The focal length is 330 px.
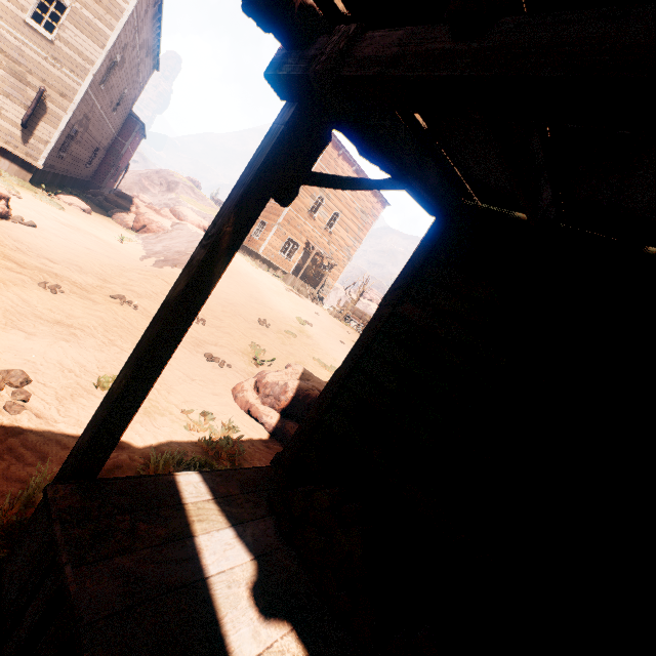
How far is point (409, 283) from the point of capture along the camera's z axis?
317 cm

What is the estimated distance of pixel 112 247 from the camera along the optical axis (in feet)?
42.3

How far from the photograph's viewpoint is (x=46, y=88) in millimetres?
13820

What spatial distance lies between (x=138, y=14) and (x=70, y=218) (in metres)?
10.6

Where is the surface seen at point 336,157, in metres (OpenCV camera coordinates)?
(0.66, -12.98, 24.95)

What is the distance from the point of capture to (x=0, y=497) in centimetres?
249

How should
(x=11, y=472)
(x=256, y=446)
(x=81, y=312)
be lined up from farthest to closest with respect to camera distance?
1. (x=81, y=312)
2. (x=256, y=446)
3. (x=11, y=472)

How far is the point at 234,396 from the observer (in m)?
6.88

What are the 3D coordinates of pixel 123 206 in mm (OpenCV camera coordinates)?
(-13998, -8315, 22453)

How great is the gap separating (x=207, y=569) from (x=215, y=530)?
0.29 m

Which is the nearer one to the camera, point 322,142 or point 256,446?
point 322,142

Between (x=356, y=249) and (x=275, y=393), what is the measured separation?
24.5m

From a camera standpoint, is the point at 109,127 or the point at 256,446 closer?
the point at 256,446

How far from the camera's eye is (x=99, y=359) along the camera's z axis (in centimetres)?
513

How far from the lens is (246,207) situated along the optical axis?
73.0 inches

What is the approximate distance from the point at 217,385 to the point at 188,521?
5150mm

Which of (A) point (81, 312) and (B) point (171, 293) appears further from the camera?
(A) point (81, 312)

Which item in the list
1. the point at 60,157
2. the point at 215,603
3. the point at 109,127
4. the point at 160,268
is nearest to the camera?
the point at 215,603

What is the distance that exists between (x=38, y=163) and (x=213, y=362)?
14.4 meters

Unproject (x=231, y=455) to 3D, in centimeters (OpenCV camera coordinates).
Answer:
(-138, 182, 468)

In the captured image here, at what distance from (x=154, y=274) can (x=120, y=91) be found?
1676cm

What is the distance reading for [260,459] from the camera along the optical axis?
5309 millimetres

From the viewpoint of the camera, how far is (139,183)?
52.5 m
